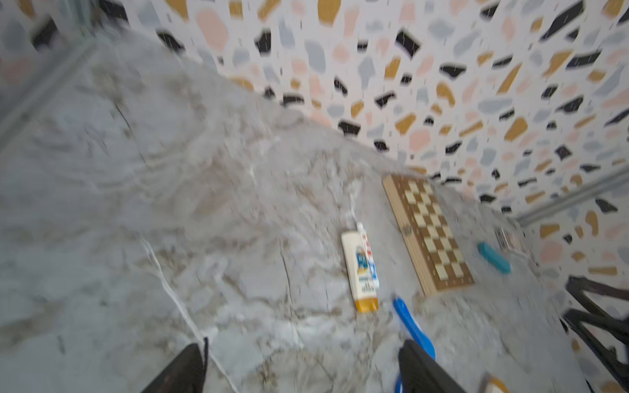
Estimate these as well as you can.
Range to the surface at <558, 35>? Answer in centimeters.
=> Depth: 46.2 cm.
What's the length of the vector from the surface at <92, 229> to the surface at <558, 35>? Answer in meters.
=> That's roughly 0.746 m.
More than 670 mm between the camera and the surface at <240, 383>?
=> no
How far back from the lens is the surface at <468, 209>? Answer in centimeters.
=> 71.1 cm.
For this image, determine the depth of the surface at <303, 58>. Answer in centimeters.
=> Roughly 48.7 cm from the viewpoint.
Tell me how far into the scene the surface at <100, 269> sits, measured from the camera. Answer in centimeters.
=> 25.8 cm.
